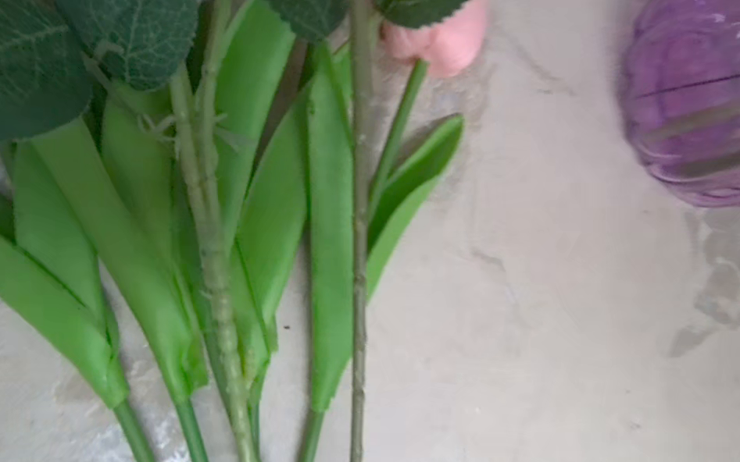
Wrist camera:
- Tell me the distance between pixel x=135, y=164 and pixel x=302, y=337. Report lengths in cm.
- 7.6 cm
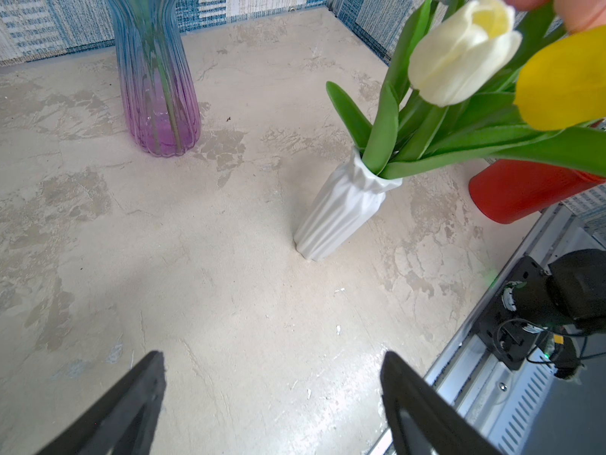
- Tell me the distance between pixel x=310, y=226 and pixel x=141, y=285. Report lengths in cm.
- 21.8 cm
